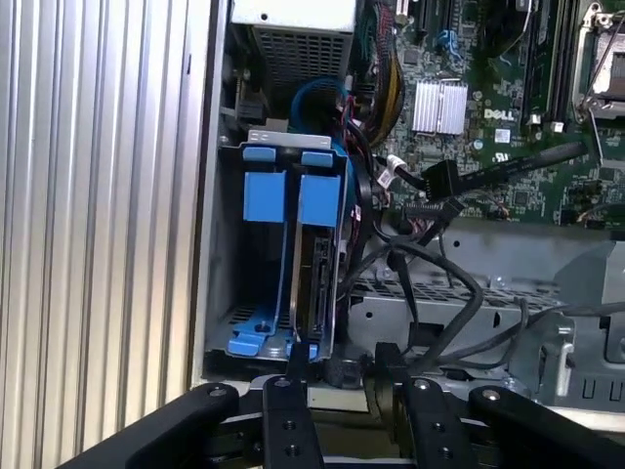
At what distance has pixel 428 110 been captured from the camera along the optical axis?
0.327 meters

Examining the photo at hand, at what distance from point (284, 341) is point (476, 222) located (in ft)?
0.725

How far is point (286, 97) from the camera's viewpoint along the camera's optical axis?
0.284 m

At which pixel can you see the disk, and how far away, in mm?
(319, 277), 213 mm

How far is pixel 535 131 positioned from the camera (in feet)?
1.098

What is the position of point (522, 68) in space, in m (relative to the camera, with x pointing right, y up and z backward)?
(0.182, 0.147, -0.331)

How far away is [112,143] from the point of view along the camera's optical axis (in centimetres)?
35.8

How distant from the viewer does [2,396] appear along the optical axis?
1.207 feet

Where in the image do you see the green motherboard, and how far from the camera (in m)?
(488, 88), 0.333 m

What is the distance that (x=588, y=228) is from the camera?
0.338 meters

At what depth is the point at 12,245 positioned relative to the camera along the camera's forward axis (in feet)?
1.184

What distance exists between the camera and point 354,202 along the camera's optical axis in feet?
0.822

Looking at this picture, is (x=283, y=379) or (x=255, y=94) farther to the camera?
(x=255, y=94)

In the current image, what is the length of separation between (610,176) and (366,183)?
249 millimetres

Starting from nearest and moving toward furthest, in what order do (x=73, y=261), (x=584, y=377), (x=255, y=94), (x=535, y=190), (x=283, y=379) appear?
(x=283, y=379) < (x=255, y=94) < (x=584, y=377) < (x=535, y=190) < (x=73, y=261)

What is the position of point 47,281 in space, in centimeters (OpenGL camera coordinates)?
(-25.4, -4.1, -36.4)

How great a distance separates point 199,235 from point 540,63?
30.9 centimetres

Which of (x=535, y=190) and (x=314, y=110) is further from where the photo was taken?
(x=535, y=190)

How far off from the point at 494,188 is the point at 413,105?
0.336ft
